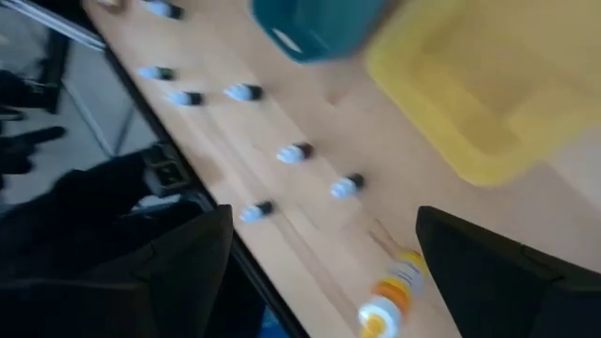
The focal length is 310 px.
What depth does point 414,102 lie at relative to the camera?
274mm

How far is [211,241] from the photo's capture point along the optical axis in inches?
3.41

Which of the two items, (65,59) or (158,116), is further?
(65,59)

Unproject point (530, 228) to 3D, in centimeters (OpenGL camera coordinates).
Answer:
(18.4, -4.8, -24.0)

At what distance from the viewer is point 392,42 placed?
0.275 m

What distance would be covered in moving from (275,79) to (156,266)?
1.041 feet

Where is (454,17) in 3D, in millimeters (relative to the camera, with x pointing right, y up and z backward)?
(126, 121, -244)

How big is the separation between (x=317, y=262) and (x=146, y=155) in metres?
0.309

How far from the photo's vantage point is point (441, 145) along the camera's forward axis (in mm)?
267

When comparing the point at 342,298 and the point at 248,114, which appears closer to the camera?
the point at 342,298

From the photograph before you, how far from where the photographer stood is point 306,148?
0.348m

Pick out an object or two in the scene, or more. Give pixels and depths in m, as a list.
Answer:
- orange label (390,296): 0.234 m

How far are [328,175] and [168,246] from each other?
0.273 metres

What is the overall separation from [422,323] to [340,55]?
0.281 meters

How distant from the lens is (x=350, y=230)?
1.093 ft

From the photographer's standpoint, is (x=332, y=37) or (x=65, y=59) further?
(x=65, y=59)

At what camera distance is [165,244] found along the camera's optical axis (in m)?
0.073

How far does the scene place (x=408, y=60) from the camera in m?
0.270
